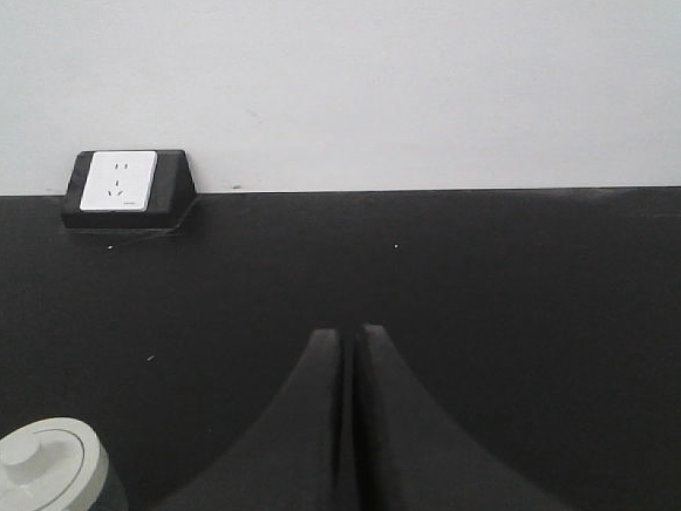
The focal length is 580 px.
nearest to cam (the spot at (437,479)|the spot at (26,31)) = the spot at (437,479)
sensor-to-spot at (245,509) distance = 0.07 m
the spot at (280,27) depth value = 0.65 m
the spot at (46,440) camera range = 0.37 m
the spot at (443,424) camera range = 0.09 m
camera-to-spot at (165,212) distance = 0.72 m
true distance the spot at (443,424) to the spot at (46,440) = 0.36 m
